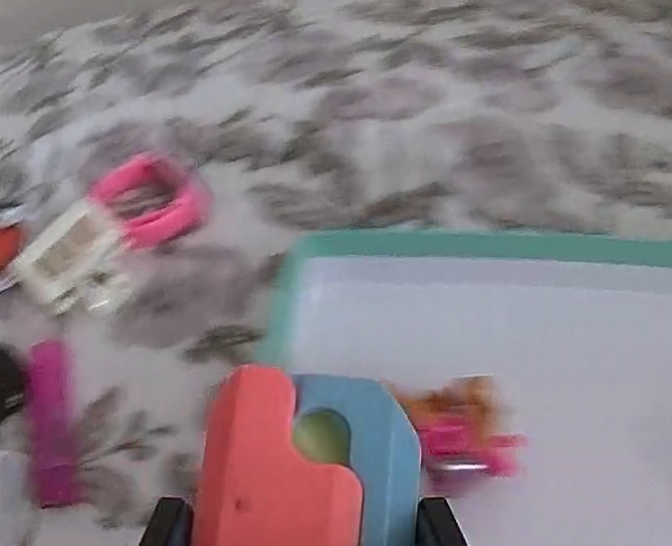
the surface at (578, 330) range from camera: 0.24 m
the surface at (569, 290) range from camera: 0.25 m
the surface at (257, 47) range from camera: 0.40 m
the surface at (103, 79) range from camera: 0.41 m
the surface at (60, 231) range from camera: 0.28 m
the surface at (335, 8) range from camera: 0.42 m
